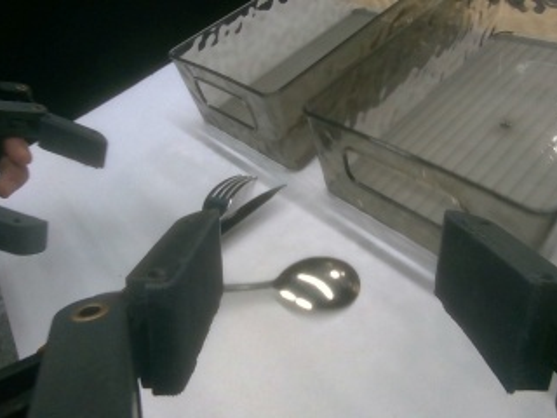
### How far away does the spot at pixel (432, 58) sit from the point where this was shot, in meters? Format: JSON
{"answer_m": 0.312}

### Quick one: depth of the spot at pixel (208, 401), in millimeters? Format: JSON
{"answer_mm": 215}

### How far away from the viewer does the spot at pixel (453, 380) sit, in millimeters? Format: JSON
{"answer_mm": 188}

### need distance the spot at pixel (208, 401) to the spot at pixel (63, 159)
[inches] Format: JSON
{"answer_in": 13.0}

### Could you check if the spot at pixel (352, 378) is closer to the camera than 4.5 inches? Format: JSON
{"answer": false}

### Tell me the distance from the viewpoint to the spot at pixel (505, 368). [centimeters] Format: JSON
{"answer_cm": 7.2}

